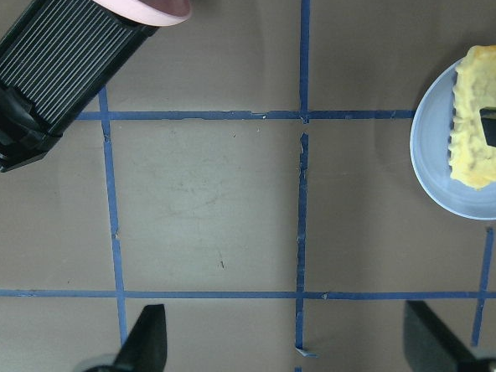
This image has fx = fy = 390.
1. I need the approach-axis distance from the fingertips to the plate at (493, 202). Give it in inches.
About 12.6 in.
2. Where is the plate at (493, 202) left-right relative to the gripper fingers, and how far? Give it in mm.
Maybe 283 mm to the right.
